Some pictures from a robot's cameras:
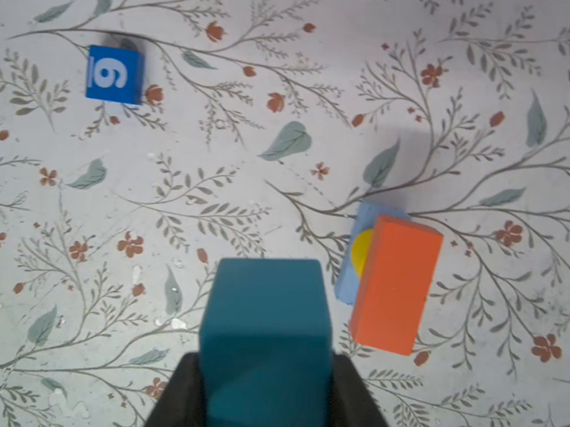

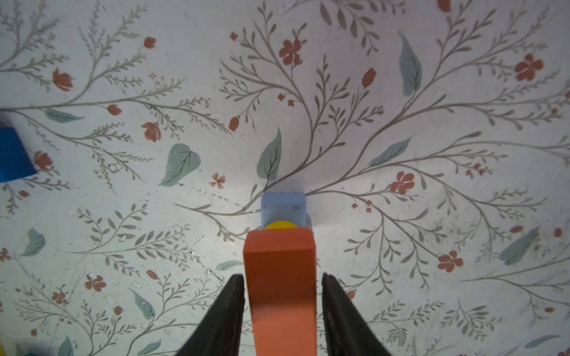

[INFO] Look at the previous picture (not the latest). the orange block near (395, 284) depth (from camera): 18.1 cm
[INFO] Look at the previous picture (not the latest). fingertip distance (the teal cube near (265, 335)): 1.9 cm
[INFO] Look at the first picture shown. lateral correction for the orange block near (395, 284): Right
